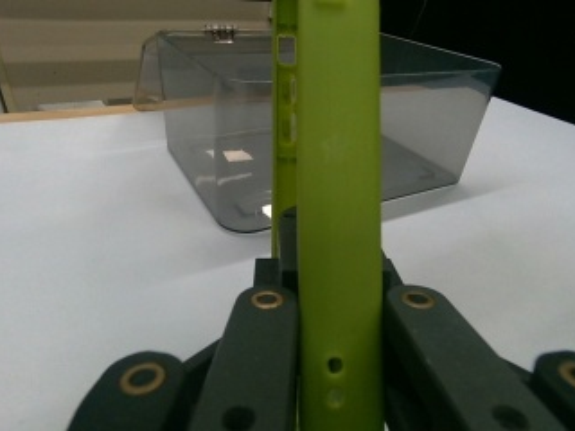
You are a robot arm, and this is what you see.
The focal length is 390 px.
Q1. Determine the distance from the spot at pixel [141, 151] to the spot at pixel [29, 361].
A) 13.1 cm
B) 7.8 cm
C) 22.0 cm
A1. C) 22.0 cm

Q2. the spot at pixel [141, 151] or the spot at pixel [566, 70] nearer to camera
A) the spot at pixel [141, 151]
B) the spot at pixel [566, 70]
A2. A) the spot at pixel [141, 151]

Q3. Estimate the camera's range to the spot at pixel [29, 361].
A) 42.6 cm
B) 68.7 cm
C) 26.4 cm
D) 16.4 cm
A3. D) 16.4 cm

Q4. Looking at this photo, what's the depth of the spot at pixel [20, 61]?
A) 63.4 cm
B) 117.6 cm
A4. B) 117.6 cm

